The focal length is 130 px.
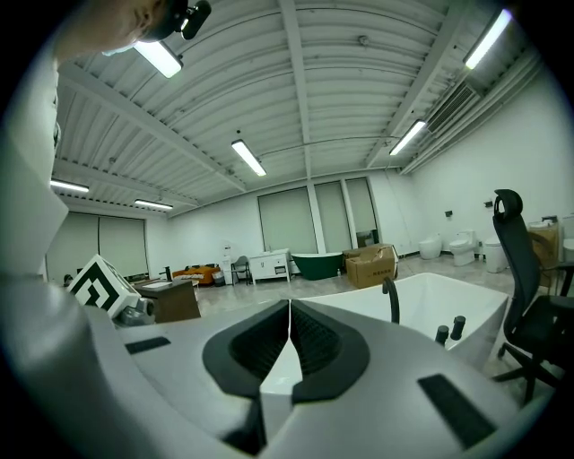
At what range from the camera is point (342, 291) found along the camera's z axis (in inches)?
87.09

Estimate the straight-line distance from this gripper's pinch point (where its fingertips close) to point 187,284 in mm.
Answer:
1706

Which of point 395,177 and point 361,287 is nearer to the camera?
point 361,287

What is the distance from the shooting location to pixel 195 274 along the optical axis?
3514 millimetres

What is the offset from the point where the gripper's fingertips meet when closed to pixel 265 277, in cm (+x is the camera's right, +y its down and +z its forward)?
(-59.5, 114.7, 331.3)

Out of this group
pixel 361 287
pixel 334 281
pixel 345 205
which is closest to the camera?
pixel 361 287

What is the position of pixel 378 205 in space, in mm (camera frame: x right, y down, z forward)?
(2679, -774, 3577)

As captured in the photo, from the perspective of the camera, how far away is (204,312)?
1951mm

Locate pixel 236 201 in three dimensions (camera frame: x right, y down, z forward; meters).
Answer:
(-1.682, -0.974, 4.118)

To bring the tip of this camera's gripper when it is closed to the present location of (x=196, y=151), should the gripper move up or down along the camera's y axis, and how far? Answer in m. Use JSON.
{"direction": "up", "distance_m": 1.499}

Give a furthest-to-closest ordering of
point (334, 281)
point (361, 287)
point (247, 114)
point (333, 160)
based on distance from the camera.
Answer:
point (333, 160) → point (334, 281) → point (361, 287) → point (247, 114)

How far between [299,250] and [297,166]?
235.8 centimetres

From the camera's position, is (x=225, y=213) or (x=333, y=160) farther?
(x=225, y=213)

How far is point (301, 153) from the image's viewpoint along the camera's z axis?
286.8 centimetres

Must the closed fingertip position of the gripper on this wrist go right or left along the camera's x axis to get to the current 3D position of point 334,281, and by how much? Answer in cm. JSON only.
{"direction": "right", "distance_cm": 100.9}

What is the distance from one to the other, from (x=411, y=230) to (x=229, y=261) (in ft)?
18.20

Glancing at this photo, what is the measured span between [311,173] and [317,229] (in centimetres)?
162.5

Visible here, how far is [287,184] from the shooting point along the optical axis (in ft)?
13.16

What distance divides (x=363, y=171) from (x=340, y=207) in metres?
1.40

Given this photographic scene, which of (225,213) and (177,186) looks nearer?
(177,186)

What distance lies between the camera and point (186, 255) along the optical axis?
4214 mm

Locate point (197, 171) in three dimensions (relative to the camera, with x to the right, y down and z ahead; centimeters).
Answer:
(-212.8, -140.4, 266.9)

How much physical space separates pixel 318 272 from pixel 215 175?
11.535 ft

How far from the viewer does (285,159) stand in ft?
9.84

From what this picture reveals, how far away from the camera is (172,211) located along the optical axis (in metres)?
4.24

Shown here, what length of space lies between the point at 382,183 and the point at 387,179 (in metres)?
0.23

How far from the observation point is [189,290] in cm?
127.2
